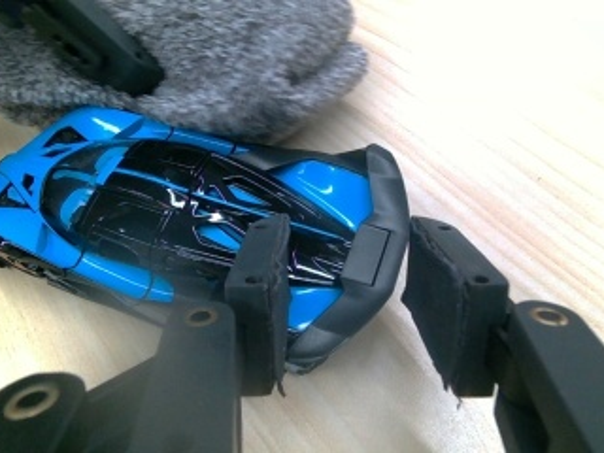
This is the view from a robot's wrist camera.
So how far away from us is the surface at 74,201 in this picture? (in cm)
10.9cm
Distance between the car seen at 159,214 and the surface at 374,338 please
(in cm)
7.3cm
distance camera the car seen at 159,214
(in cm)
10.1cm
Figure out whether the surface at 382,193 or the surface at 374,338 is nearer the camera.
The surface at 382,193
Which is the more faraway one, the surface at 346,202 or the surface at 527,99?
The surface at 527,99
